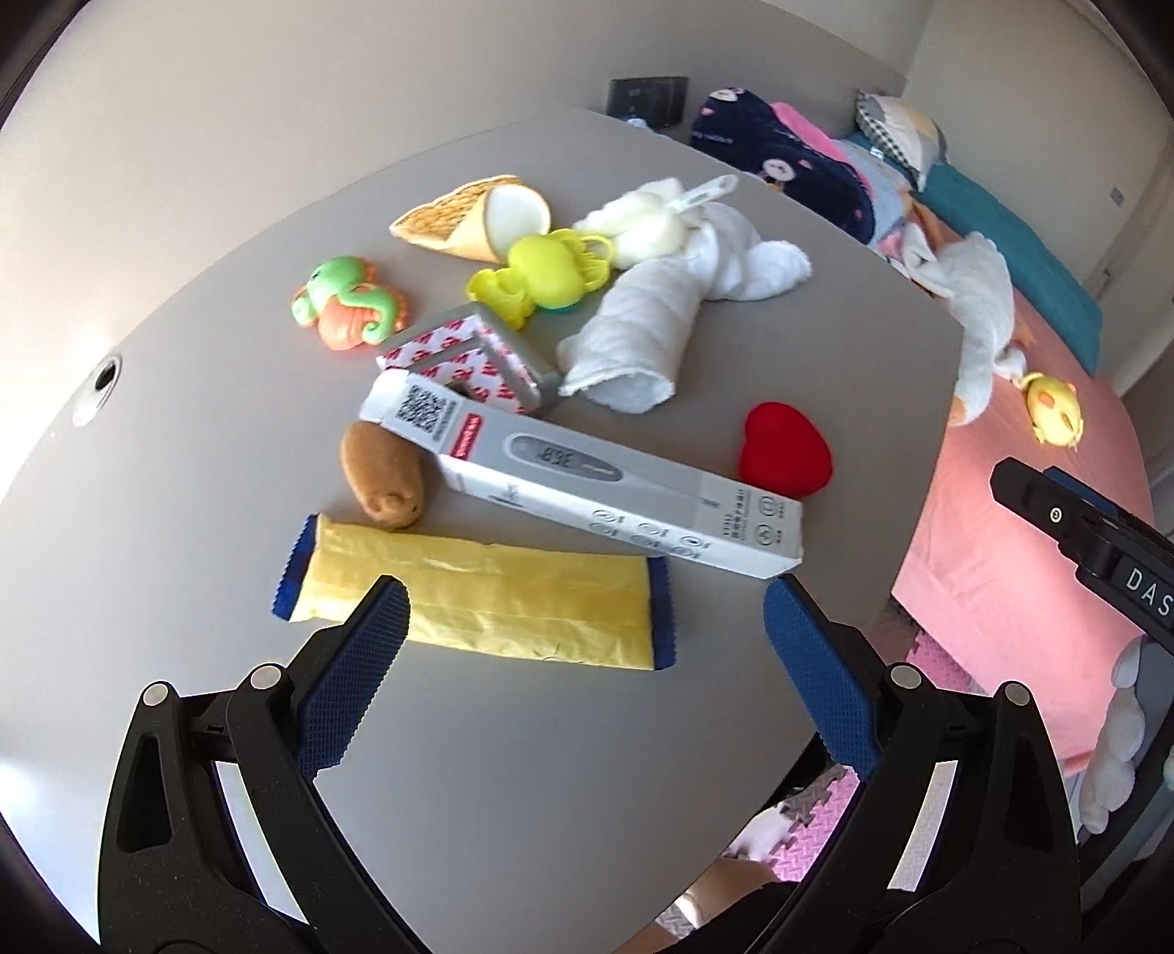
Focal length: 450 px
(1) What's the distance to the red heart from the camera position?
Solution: 18.3 centimetres
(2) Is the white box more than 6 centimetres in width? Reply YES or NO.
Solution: NO
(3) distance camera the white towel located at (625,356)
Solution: 17.0 centimetres
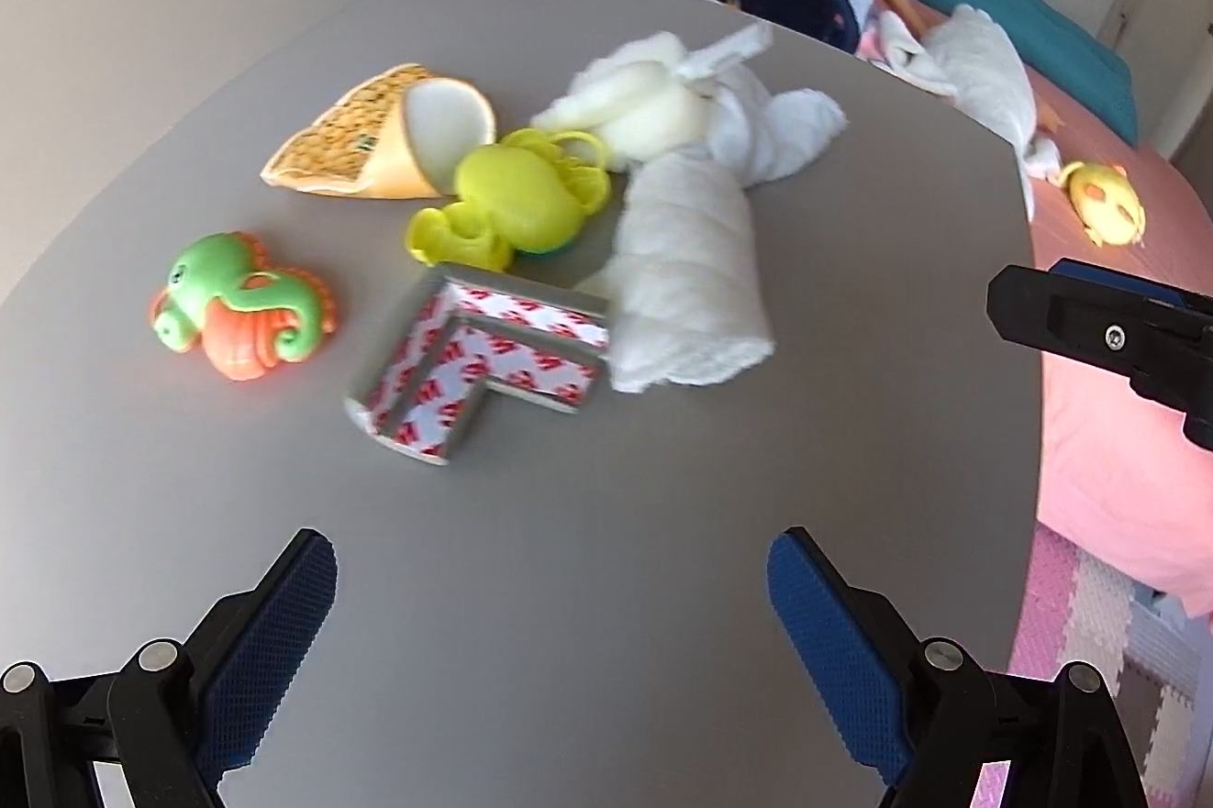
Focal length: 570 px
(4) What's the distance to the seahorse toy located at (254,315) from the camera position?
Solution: 17.0 centimetres
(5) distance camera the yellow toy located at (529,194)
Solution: 18.7 centimetres
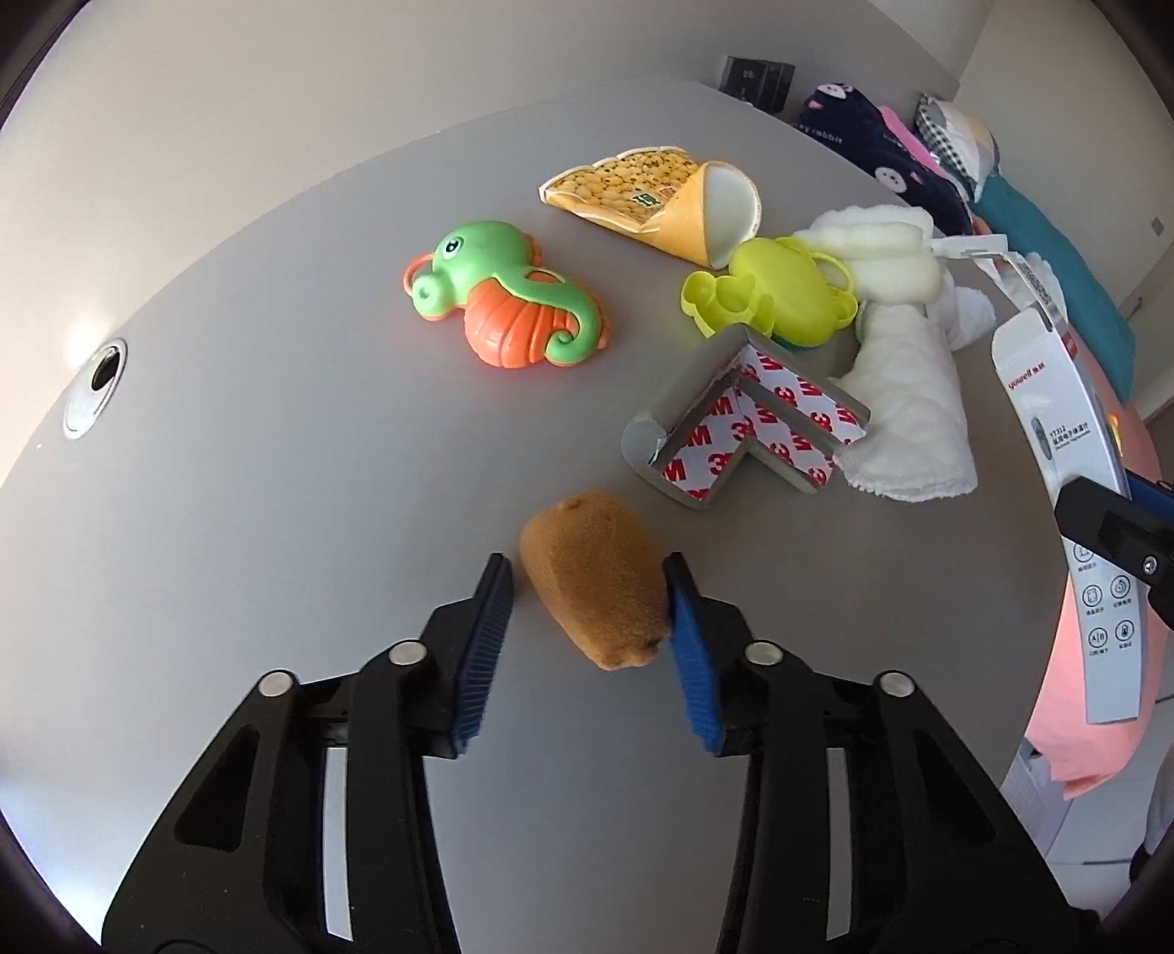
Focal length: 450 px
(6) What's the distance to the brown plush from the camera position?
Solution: 9.9 centimetres
